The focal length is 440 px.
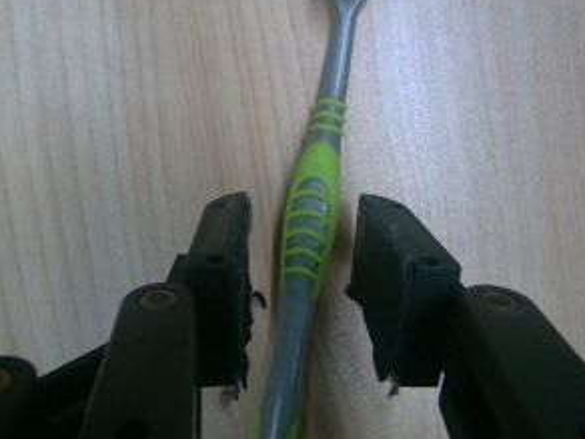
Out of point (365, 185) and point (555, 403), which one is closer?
point (555, 403)

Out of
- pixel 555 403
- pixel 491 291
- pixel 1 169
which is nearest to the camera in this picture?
pixel 555 403

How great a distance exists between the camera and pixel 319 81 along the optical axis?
0.118 metres

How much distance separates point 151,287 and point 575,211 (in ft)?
0.365

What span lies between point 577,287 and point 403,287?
0.247 feet

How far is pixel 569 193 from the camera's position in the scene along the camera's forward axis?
12.0 cm

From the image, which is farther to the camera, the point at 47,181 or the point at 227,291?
the point at 47,181

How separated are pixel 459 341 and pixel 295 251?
0.153 ft

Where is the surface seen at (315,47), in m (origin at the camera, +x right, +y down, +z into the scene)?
(0.006, -0.046, 0.117)

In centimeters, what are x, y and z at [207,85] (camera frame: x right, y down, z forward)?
(-2.3, -3.7, 11.7)

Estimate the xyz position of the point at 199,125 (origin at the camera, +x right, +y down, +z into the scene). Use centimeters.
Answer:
(-2.6, -2.6, 11.7)

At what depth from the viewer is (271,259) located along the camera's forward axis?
0.119 meters

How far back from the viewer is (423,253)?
0.247 feet

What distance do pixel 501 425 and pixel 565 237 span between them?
0.083 metres

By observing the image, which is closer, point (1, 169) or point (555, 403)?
point (555, 403)

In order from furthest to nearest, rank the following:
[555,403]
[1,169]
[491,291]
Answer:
[1,169] > [491,291] > [555,403]

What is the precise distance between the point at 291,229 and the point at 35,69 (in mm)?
84

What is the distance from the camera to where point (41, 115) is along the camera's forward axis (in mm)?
116

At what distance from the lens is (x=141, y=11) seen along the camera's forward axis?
0.116 metres

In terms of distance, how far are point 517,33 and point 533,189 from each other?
0.137 feet

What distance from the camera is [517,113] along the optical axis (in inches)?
4.70

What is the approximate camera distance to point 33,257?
0.384 feet

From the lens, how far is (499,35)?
11.8cm
